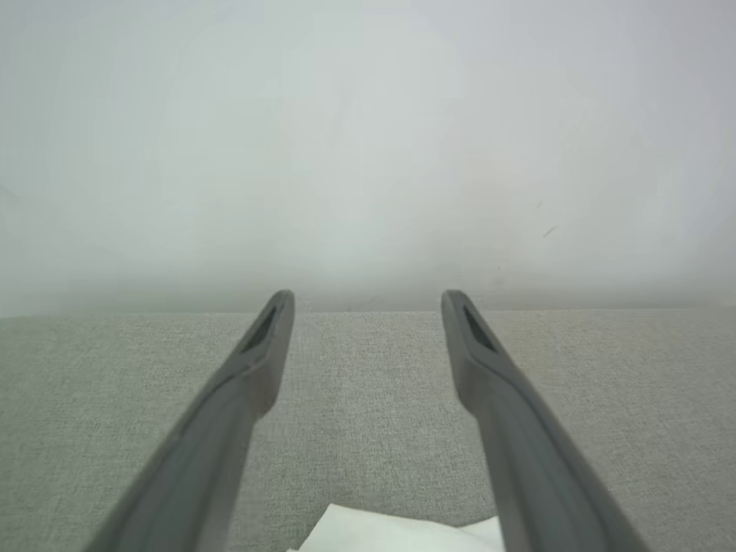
Find the depth of the spot at pixel (x=463, y=325). Use centimetres. Tell me briefly.

Maybe 9.2 cm.

Find the depth of the spot at pixel (x=200, y=220). Use centimetres. Tell me briefly.

Maybe 35.6 cm.

Find the depth of the spot at pixel (x=187, y=211). Use centimetres. Tell me briefly.

Maybe 34.7 cm.

Find the depth of the spot at pixel (x=202, y=90). Use centimetres. Tell me briefly.

Maybe 27.6 cm.

Find the depth of the spot at pixel (x=269, y=514). Use centimetres. Tell me briefly.

Maybe 19.2 cm.

Find the depth of the spot at pixel (x=686, y=241). Use centimetres. Tell me briefly.

Maybe 49.0 cm.

Work out how far the spot at pixel (x=388, y=207) is from the camera's viewpoint. Use centimetres. Tell me briefly.

The depth is 38.0 cm.

